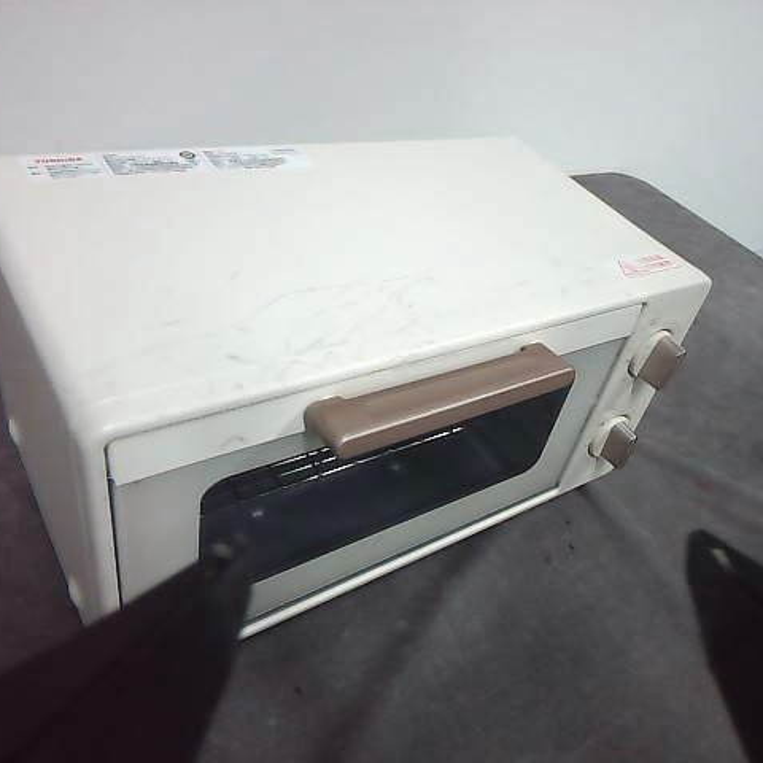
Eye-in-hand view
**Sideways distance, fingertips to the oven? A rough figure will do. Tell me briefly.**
66mm to the left, approximately.

